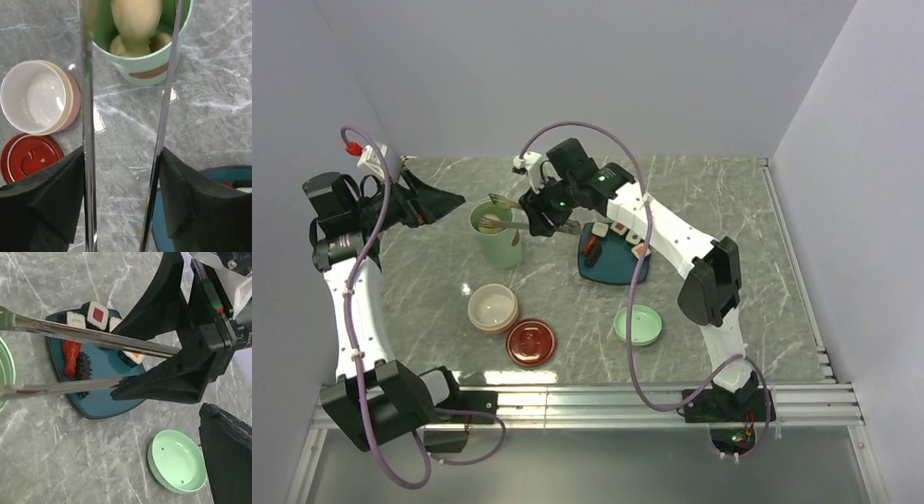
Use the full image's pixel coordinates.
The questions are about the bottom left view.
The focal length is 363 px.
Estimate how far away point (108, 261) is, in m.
0.746
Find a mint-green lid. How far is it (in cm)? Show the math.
Location: (178, 459)
Edge pixels: (152, 438), (202, 487)
Size in the image = sqrt((202 - 152)^2 + (487 - 438)^2) = 70 px
Actual size: about 11.7 cm
Distance = focal length * actual size / size in the image = 363 * 11.7 / 70 = 60.7 cm
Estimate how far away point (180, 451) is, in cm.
64.7
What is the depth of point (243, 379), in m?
0.938
